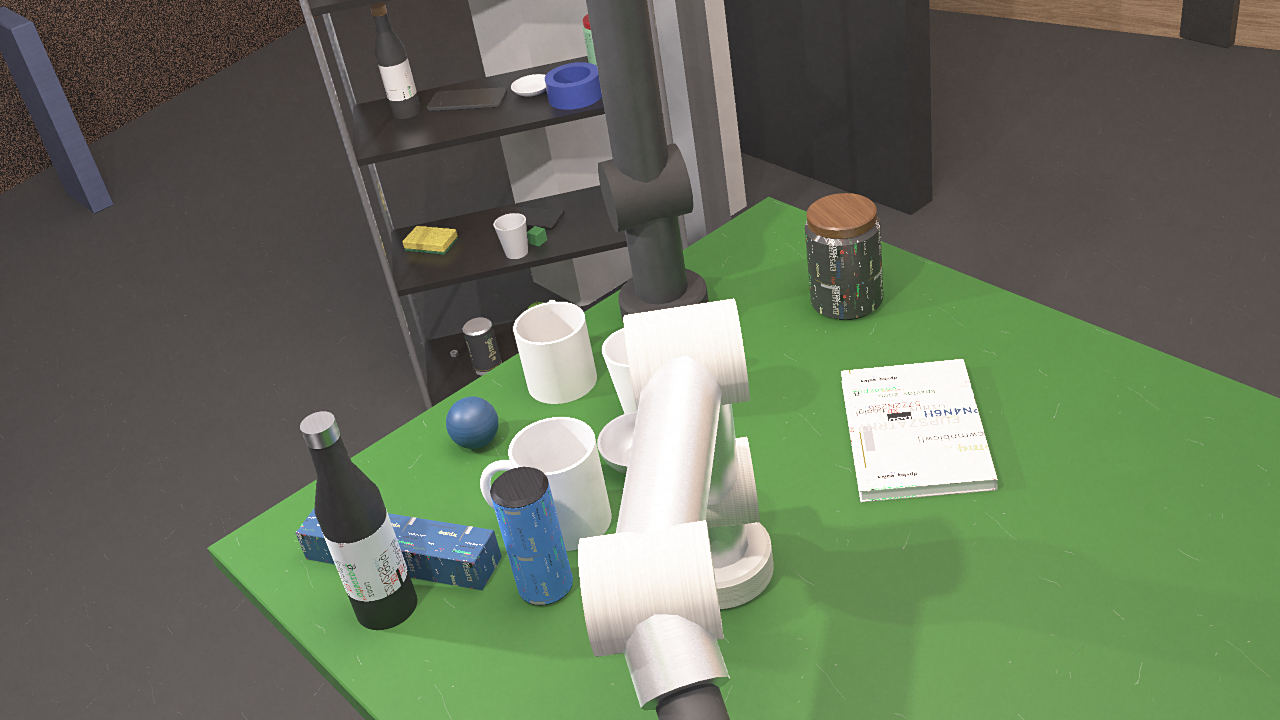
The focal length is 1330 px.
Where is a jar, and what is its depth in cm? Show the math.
Position in the image: (844, 256)
Edges: (841, 193), (846, 319)
Size in pixels = √((846 - 841)² + (319 - 193)²) = 126 px
True size ≈ 14.3 cm
Depth = focal length · true size / size in pixels = 1330 · 14.3 / 126 = 150.9 cm
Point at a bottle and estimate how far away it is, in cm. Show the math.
Position in the image: (357, 530)
Edges: (322, 532), (385, 507)
Size in pixels = √((385 - 322)² + (532 - 507)²) = 68 px
True size ≈ 5.9 cm
Depth = focal length · true size / size in pixels = 1330 · 5.9 / 68 = 115.4 cm
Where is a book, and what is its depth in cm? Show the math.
Position in the image: (916, 431)
Edges: (850, 437), (981, 424)
Size in pixels = √((981 - 850)² + (437 - 424)²) = 132 px
True size ≈ 13.2 cm
Depth = focal length · true size / size in pixels = 1330 · 13.2 / 132 = 133.0 cm
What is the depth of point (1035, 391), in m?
1.385
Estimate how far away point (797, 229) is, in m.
1.703
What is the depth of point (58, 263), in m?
3.770
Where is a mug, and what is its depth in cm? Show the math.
Position in the image: (557, 360)
Edges: (544, 303), (568, 401)
Size in pixels = √((568 - 544)² + (401 - 303)²) = 101 px
True size ≈ 11.7 cm
Depth = focal length · true size / size in pixels = 1330 · 11.7 / 101 = 154.1 cm
